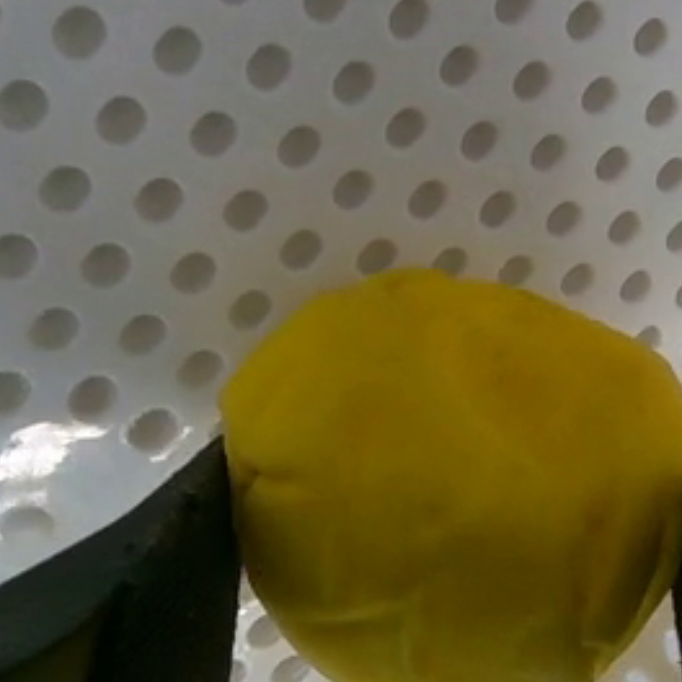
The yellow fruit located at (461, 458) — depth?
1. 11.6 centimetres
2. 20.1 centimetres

1. 11.6 centimetres

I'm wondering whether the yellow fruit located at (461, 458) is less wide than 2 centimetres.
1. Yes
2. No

2. No

